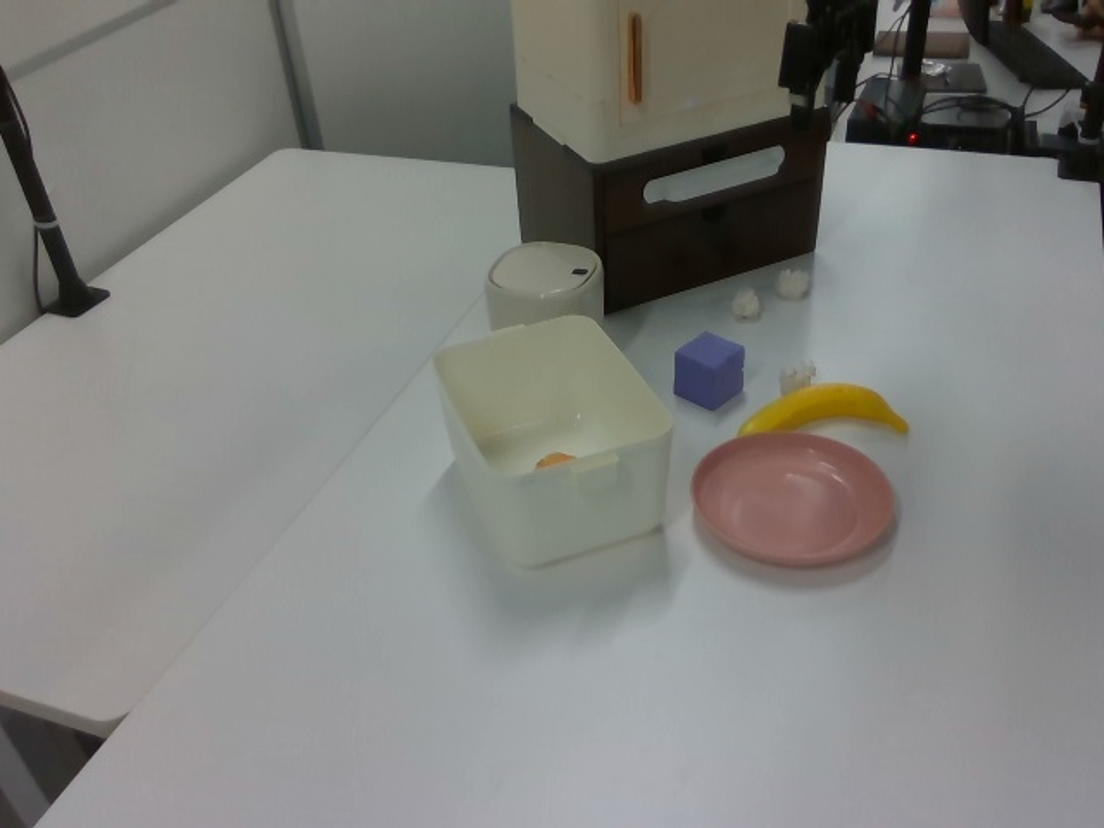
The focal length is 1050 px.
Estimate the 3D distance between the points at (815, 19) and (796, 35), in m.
0.032
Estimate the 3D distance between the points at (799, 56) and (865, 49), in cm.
13.6
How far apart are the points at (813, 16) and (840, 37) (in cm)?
3.4
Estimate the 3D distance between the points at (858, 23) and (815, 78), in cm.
7.4
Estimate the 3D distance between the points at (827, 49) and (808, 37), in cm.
4.2
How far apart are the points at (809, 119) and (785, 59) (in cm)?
6.8
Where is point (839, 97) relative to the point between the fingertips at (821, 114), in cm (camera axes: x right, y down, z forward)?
2.5, -2.5, 2.7
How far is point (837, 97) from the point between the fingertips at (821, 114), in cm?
4.5
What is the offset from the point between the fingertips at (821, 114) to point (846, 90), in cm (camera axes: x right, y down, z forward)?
2.9, -3.0, 1.8
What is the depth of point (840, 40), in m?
0.992
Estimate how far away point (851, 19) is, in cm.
100.6
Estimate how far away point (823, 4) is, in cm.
96.7
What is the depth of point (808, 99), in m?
1.009
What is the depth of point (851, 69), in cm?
106.5
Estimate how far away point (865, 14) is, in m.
1.038
